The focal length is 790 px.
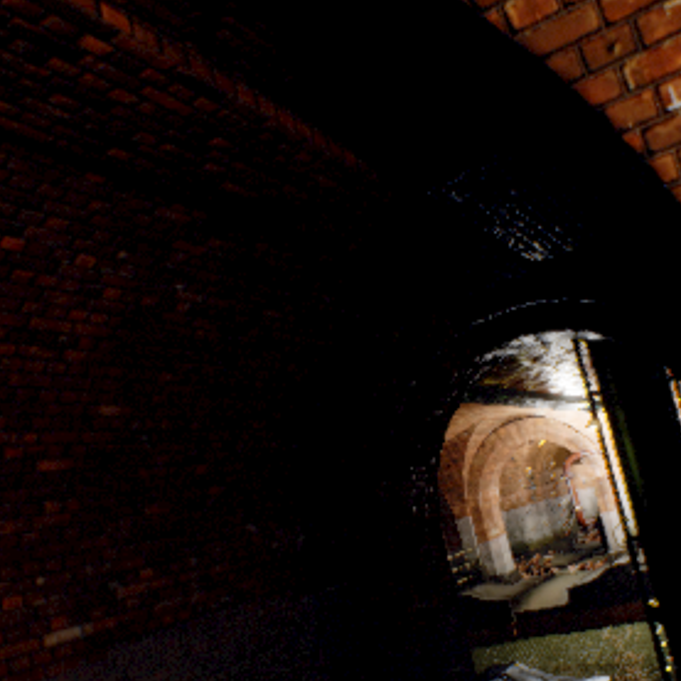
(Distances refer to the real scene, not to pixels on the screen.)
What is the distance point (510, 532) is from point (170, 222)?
83.1 feet

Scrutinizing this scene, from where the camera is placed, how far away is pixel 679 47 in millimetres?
2164

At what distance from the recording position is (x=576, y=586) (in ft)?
63.0

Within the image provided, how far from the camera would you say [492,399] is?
1397 cm

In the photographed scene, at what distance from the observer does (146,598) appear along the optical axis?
5758 millimetres

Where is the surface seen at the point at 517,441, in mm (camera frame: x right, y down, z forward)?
(5378, 3126, 22852)

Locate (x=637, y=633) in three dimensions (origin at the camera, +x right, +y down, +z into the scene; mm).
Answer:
(7487, 7377, 18361)

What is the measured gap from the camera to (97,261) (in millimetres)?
4877

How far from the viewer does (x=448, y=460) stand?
75.9 feet

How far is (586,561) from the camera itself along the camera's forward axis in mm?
25616

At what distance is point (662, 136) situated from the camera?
2.25m

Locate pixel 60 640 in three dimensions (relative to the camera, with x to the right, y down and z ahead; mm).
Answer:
(-1779, 1968, 5089)

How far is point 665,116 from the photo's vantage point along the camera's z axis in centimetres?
223
